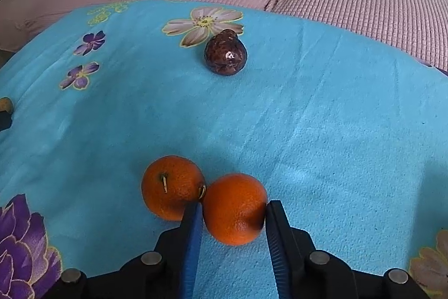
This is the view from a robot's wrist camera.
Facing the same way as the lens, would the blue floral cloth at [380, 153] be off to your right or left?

Right.

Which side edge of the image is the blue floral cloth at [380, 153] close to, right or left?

Right.

